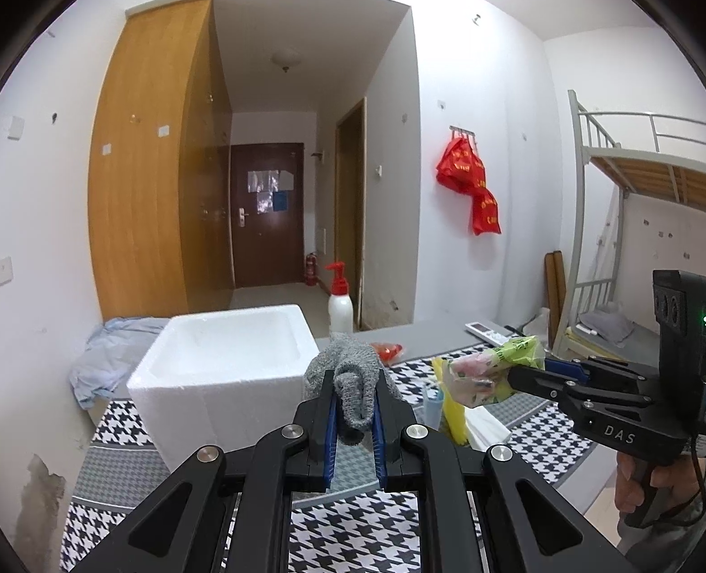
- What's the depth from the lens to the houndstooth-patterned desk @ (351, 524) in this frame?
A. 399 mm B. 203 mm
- B
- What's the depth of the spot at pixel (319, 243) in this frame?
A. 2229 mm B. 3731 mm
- B
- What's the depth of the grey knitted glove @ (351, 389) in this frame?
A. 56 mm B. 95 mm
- B
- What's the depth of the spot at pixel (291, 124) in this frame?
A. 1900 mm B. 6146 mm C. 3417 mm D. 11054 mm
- C
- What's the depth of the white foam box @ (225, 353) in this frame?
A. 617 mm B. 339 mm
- B
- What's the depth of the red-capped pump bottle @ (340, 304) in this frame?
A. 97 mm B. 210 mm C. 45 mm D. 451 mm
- D
